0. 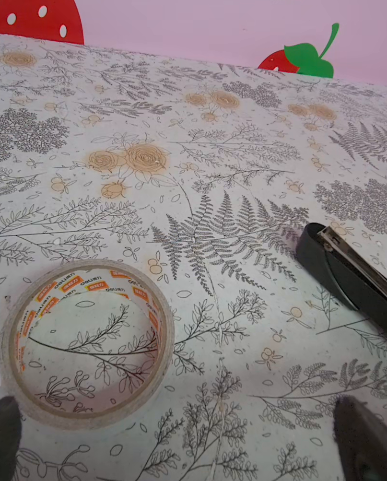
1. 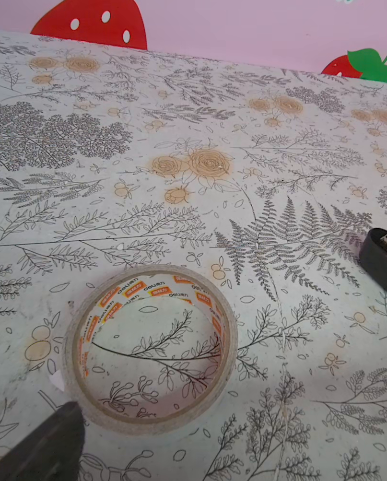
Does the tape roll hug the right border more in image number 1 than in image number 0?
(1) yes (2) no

1

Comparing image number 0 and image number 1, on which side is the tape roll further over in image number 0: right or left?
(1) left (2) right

1

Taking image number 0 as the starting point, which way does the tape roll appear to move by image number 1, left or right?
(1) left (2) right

2

